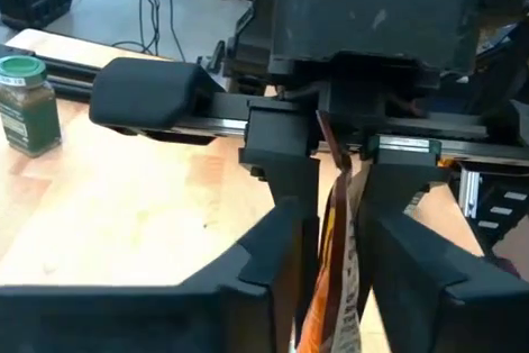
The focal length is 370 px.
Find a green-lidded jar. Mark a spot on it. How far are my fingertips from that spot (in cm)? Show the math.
Where the fingertips would meet: at (328, 218), depth ≈ 11.0 cm
Green-lidded jar: at (24, 89), depth ≈ 37.4 cm
Ahead = object depth - fingertip depth = 37.4 - 11.0 = 26.4 cm
Right of the fingertips ≈ -29.1 cm
Down from the fingertips ≈ -8.6 cm
Distance = sqrt(ahead^2 + right^2 + down^2) = sqrt(26.4^2 + (-29.1)^2 + (-8.6)^2) = 40.2 cm
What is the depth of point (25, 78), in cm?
37.0
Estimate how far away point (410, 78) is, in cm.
11.8
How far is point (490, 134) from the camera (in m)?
0.139
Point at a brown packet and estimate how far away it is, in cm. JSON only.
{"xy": [330, 326], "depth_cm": 10.8}
